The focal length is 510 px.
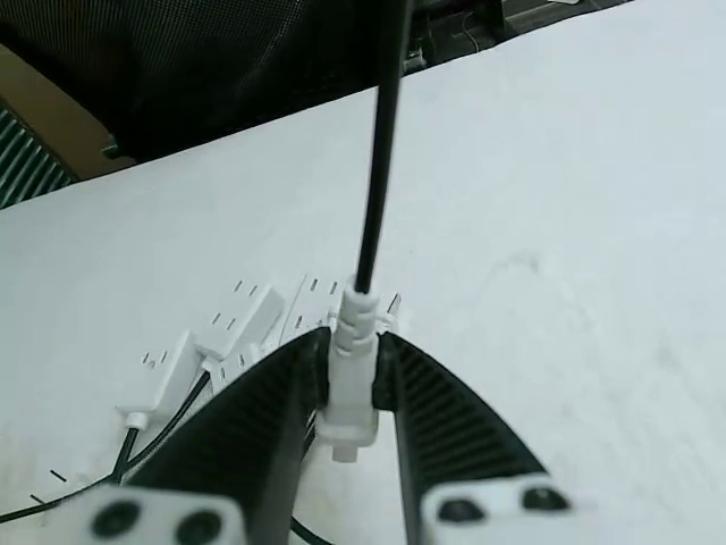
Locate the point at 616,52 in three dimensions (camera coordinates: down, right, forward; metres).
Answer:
(-0.144, 0.177, 0.352)

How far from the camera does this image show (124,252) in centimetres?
38.1

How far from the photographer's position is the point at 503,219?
28.8cm

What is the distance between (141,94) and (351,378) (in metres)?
0.512

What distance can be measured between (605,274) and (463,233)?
76 millimetres

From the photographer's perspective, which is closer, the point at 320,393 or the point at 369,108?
the point at 320,393

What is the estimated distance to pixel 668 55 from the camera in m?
0.334

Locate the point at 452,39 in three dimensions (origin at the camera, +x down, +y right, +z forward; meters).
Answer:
(-0.778, 0.329, 1.781)

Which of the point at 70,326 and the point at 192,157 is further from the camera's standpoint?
the point at 192,157

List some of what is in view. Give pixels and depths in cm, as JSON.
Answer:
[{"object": "plug", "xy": [348, 397], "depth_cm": 12.8}]

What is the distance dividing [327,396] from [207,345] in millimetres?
162

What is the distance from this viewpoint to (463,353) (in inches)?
9.57

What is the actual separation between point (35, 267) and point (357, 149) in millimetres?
268

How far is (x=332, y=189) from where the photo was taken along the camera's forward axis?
1.155ft

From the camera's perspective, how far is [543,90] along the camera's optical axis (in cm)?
35.0

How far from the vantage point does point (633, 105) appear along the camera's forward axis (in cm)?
31.5

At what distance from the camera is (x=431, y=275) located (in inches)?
10.99

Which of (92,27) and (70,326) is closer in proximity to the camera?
(70,326)
